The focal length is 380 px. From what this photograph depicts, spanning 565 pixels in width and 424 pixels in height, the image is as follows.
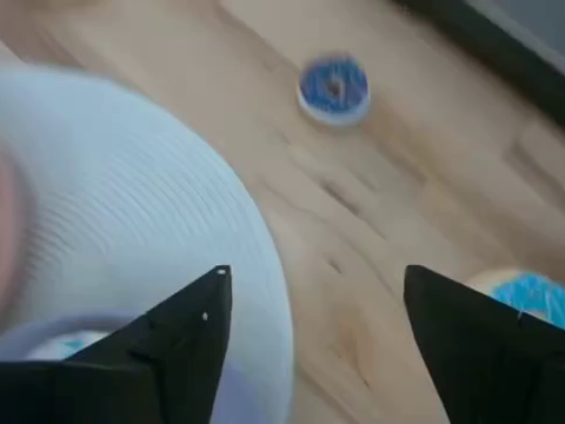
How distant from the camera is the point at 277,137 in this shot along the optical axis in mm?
255

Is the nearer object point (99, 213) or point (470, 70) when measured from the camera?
point (99, 213)

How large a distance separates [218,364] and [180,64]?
0.23 metres

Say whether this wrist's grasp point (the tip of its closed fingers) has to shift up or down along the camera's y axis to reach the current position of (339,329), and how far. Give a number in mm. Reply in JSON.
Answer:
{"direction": "down", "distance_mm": 51}

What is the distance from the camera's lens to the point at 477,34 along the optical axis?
0.874 feet

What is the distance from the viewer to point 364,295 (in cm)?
23.3

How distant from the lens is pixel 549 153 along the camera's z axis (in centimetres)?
25.7

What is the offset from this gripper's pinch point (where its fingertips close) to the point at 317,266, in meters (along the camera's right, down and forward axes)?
(0.011, 0.014, 0.128)

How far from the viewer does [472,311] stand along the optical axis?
0.249ft

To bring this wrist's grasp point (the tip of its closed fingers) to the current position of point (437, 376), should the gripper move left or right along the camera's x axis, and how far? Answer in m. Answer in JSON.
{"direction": "right", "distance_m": 0.026}

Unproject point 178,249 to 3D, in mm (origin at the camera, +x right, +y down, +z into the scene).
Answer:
(-64, 23, 234)

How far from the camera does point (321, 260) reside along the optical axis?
238 mm

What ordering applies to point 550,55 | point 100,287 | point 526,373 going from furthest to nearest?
point 550,55, point 100,287, point 526,373

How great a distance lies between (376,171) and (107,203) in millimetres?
173

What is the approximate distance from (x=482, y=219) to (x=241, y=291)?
160mm

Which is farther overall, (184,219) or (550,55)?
(550,55)

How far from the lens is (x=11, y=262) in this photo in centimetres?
20.9

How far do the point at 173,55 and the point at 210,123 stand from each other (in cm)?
5.8

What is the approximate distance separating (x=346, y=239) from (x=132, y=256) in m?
0.13

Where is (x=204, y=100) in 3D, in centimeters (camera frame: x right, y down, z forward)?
(-5.3, -7.5, 26.0)

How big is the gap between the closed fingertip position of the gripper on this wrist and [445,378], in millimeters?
40

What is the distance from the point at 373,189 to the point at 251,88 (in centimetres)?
10.7

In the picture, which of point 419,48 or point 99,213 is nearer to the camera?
point 99,213

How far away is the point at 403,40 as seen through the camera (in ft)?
0.90

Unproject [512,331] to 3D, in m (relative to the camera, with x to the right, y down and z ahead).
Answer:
(0.041, 0.021, 0.067)

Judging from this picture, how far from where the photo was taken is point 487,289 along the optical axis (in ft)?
0.71

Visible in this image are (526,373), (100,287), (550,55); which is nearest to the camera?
(526,373)
